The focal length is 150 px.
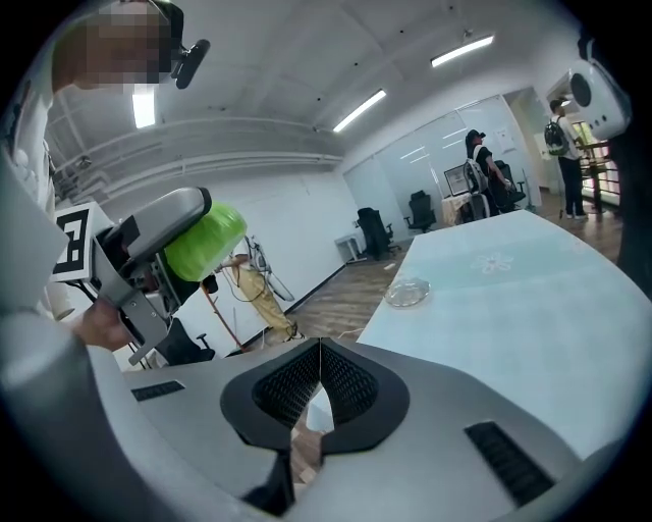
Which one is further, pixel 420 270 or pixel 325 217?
pixel 325 217

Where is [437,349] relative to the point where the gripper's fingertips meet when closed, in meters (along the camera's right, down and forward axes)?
(0.250, 0.138, 0.155)

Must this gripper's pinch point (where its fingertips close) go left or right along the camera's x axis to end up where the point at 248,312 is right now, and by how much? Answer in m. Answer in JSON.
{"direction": "left", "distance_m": 1.208}

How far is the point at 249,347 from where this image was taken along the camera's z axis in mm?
2013

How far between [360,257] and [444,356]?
3553mm

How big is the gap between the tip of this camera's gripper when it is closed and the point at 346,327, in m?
1.710

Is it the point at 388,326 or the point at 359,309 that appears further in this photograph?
the point at 359,309

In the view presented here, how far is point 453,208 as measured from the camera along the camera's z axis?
2.094m

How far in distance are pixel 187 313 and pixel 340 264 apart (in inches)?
123.27

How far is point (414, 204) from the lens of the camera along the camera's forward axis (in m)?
3.087

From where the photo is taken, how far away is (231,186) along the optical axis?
2.330 metres

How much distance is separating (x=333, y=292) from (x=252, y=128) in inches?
129.16

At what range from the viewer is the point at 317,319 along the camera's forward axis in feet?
6.810

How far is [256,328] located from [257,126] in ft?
11.475

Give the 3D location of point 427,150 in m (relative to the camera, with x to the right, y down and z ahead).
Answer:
(2.222, -2.409, 2.553)

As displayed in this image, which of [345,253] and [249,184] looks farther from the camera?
[345,253]

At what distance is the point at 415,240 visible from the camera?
998 mm

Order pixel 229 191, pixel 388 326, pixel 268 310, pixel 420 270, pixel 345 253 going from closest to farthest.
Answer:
pixel 388 326 → pixel 420 270 → pixel 268 310 → pixel 229 191 → pixel 345 253

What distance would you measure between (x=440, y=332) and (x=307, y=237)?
9.990 feet

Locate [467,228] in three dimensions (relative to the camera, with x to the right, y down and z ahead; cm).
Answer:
(85.3, -19.3, 72.1)

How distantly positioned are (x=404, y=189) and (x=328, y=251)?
237.9 cm

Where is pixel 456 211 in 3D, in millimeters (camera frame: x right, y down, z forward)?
(2270, -852, 2107)

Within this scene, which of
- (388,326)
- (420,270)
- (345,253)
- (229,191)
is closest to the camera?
(388,326)

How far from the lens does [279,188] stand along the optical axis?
2.949m

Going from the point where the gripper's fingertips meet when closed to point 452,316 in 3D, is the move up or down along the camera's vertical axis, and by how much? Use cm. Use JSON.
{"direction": "down", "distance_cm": 8.8}

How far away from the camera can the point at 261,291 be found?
1.403 m

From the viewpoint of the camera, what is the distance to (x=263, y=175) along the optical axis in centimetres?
275.4
